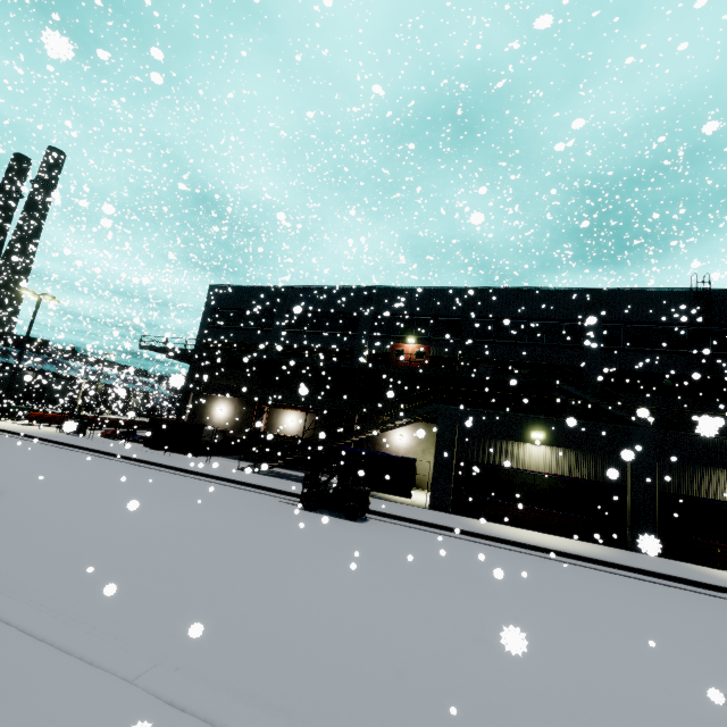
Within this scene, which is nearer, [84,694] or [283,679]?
[84,694]

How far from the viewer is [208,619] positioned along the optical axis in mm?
5621

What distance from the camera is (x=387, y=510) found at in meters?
15.1

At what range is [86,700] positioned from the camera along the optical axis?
3.47m

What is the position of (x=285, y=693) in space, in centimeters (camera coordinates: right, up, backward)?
(-93, -393, -432)

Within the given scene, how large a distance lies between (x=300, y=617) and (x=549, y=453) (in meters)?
13.9

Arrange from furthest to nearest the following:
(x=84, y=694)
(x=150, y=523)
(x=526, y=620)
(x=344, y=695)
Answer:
1. (x=150, y=523)
2. (x=526, y=620)
3. (x=344, y=695)
4. (x=84, y=694)

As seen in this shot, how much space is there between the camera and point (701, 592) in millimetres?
10938

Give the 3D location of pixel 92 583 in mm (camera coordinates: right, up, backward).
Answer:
(-4620, -3749, -6199)

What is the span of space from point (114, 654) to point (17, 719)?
38.4 inches

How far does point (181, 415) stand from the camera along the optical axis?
107 ft

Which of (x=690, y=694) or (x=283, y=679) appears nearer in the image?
(x=283, y=679)

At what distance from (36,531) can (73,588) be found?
336 centimetres

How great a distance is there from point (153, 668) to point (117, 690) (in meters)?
0.38

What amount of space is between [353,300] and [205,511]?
70.6ft

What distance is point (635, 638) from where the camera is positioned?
722 centimetres

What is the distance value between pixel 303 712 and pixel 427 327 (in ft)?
83.4

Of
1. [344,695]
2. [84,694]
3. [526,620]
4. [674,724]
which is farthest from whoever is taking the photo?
[526,620]

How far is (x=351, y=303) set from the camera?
99.3 feet

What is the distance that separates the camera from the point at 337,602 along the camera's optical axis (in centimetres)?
684

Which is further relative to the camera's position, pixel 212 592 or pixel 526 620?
pixel 526 620

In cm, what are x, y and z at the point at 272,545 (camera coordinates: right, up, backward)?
(-238, -475, -947)

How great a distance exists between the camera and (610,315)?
2417 cm
